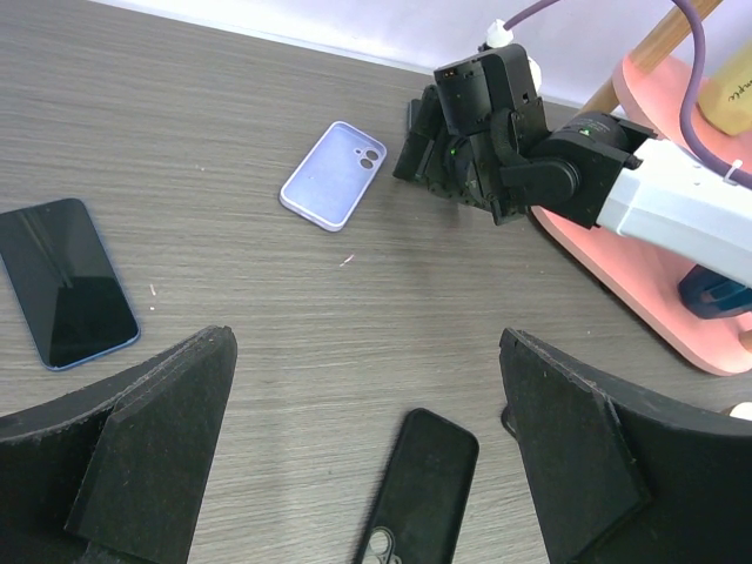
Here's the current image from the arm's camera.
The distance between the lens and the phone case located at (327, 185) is 51.6 centimetres.
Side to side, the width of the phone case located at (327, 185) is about 7.8 centimetres.
